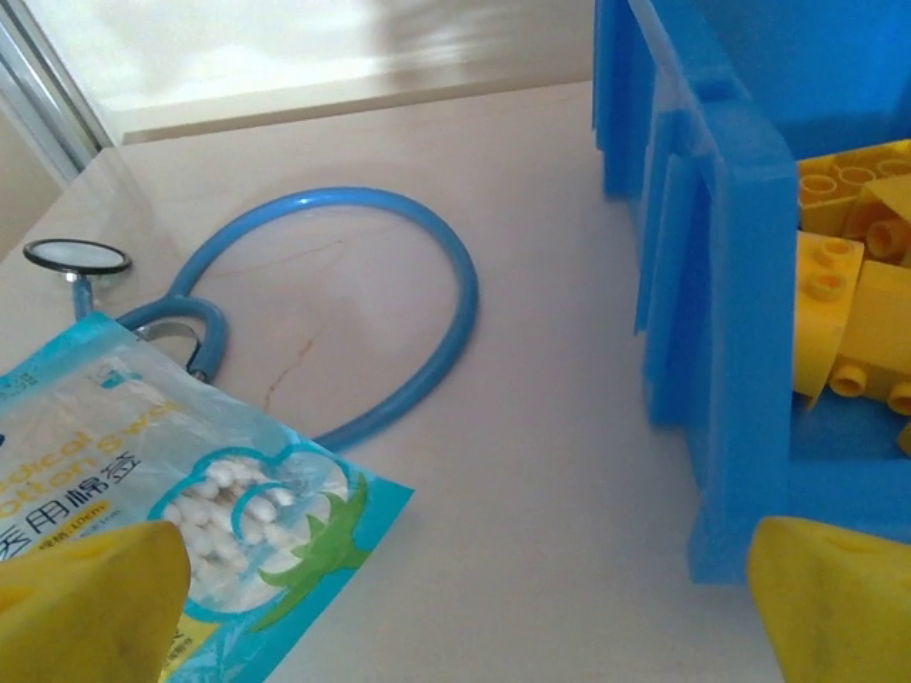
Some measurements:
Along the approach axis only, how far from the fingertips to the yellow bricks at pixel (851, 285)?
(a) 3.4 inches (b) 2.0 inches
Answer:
(a)
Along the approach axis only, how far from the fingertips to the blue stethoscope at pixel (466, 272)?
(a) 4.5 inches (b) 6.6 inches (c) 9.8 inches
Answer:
(b)
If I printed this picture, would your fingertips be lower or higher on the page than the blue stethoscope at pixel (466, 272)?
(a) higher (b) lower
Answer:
(b)
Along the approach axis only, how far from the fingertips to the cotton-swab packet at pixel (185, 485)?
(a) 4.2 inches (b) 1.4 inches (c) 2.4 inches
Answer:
(c)
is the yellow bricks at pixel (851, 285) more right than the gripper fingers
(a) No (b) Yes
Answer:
(b)
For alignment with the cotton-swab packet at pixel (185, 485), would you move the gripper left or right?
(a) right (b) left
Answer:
(b)
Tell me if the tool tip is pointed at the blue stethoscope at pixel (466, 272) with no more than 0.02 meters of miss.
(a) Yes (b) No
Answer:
(a)
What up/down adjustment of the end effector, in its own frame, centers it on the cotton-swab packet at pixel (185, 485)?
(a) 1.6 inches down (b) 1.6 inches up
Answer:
(a)
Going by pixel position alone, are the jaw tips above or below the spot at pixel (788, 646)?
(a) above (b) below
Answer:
(a)
